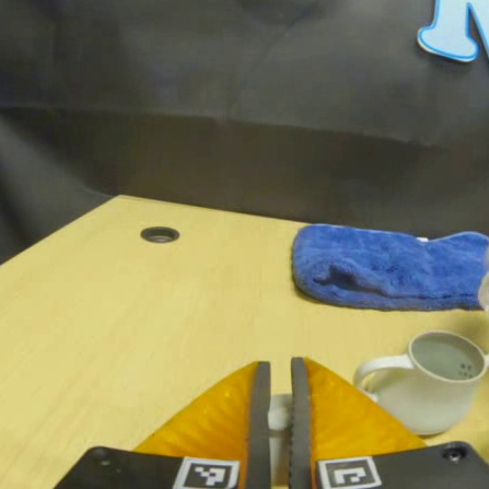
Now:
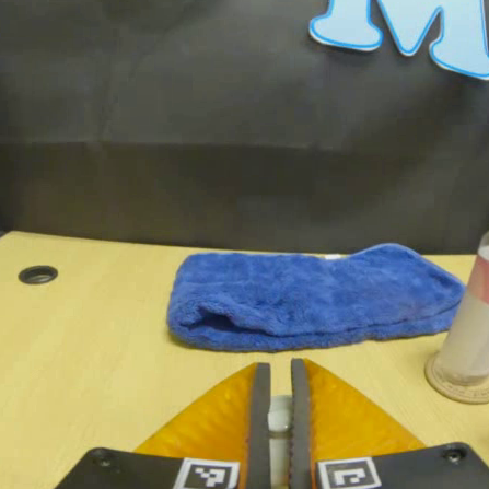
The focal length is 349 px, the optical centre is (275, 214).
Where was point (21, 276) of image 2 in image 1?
[143, 234]
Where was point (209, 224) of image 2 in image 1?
[315, 202]
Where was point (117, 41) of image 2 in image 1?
[247, 30]
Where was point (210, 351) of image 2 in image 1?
[335, 306]
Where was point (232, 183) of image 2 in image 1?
[342, 167]
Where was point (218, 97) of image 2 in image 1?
[337, 90]
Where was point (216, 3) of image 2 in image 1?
[334, 5]
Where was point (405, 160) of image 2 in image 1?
out of view
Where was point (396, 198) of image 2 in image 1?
[479, 194]
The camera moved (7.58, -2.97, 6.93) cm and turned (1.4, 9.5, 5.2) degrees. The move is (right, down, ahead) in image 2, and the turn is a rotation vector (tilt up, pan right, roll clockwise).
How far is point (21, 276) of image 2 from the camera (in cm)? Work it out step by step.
Same point in image 1: (143, 234)
Lens distortion: too large to triangulate
Depth: about 39.6 cm
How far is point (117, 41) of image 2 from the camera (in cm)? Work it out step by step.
Same point in image 1: (247, 30)
Lens distortion: too large to triangulate
Depth: about 42.8 cm
